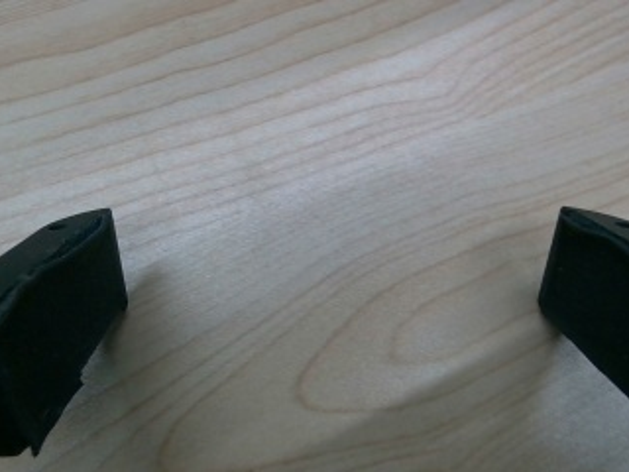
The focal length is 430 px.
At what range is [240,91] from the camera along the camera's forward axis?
11.6cm

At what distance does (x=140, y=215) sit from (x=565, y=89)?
0.12 meters

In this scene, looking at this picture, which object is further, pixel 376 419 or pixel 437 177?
pixel 437 177

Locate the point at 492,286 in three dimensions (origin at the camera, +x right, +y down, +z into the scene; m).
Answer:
(0.040, 0.011, 0.098)

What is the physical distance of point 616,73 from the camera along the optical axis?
0.12m

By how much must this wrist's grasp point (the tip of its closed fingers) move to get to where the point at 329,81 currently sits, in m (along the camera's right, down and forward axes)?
(-0.003, -0.045, 0.006)

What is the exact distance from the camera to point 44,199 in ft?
0.34

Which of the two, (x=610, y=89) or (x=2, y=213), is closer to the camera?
(x=2, y=213)

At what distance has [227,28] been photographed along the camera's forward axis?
125 millimetres

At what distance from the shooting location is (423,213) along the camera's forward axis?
104 millimetres

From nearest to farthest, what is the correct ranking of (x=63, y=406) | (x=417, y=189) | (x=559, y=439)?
(x=63, y=406)
(x=559, y=439)
(x=417, y=189)

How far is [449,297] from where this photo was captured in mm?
96

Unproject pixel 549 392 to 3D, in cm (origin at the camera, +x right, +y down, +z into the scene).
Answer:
(4.9, 3.2, 8.9)

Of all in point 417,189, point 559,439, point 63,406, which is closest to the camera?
point 63,406

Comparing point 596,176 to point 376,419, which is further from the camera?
point 596,176

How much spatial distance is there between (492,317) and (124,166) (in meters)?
0.10

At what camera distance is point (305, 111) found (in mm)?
114

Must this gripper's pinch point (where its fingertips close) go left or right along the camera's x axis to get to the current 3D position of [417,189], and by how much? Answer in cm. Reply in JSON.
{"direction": "right", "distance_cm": 1.9}

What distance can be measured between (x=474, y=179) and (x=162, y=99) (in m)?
0.09

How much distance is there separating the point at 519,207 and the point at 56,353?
102 millimetres

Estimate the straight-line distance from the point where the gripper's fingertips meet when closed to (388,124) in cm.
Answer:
3.4

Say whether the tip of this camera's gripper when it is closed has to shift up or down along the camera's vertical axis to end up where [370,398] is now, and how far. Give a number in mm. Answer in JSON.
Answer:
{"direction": "down", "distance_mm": 31}

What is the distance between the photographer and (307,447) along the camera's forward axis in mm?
84

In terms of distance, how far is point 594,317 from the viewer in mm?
74

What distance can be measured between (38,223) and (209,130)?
0.05 metres

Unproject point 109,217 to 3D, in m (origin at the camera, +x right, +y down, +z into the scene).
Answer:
(-0.039, -0.004, 0.079)

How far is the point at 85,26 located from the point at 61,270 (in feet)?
0.31
